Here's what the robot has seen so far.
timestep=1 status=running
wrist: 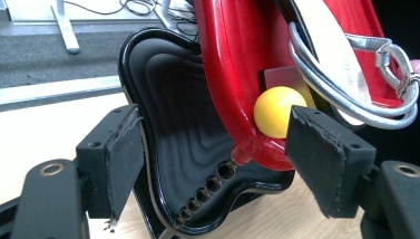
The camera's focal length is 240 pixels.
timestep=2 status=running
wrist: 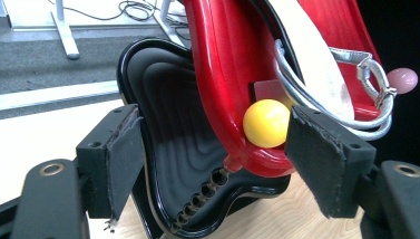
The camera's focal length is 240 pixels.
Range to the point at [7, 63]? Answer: 47.4 inches.
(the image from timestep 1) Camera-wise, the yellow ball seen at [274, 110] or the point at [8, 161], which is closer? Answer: The yellow ball seen at [274, 110].
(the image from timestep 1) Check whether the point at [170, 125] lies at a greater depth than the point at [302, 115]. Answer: Yes.
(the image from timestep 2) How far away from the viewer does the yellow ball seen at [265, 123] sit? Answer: 5.9 inches.
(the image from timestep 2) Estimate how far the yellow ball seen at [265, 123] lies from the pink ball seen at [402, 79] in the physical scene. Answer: 9.4 inches.
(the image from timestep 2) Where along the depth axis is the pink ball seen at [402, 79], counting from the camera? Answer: 11.4 inches.
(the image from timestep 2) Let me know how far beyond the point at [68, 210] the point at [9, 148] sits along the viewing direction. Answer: 13.4 inches.
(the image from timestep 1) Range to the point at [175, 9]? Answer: 82.7 inches.
